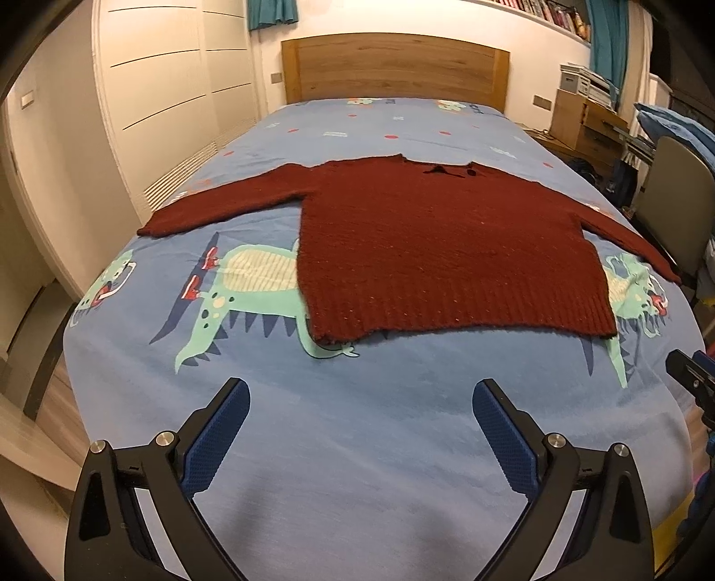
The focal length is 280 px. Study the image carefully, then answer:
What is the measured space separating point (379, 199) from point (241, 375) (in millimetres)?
337

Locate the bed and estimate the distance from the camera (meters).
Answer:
(358, 447), 0.215 meters

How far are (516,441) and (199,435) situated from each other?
3.83 inches

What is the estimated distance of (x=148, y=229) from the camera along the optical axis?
46.1cm

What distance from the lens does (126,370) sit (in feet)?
0.85

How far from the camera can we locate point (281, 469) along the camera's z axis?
0.657 ft

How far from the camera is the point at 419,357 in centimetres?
26.7

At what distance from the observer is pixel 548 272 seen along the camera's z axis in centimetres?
31.6

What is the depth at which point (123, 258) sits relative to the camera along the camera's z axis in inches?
16.69

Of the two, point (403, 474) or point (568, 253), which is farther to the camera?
point (568, 253)

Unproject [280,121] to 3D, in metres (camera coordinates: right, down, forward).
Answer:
(-0.362, -0.828, 1.044)

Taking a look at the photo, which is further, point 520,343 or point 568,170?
point 568,170

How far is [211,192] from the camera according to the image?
530 millimetres

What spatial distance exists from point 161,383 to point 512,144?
121.1cm

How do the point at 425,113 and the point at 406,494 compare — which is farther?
the point at 425,113

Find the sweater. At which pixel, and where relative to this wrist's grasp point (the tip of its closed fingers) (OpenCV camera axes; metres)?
[447,250], offset (0.118, -0.100, 0.216)

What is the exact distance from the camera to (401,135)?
2.499 ft

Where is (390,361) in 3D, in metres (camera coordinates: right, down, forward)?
(0.032, 0.061, 0.267)

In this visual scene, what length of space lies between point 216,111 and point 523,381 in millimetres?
1781
